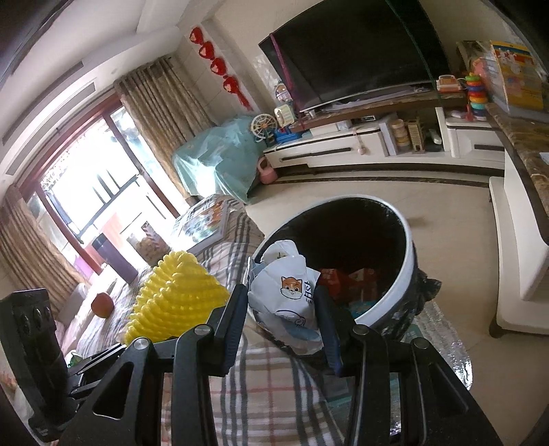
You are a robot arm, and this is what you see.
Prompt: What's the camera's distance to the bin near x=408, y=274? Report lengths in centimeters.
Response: 15.5 centimeters

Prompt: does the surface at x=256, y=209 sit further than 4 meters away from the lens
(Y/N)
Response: N

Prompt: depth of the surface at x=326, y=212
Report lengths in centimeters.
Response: 29.8 centimeters

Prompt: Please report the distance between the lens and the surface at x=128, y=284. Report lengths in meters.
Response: 0.583 meters

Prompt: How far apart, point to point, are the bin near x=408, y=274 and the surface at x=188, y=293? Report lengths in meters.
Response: 0.175 meters

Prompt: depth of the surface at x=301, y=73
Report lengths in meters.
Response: 1.192 meters

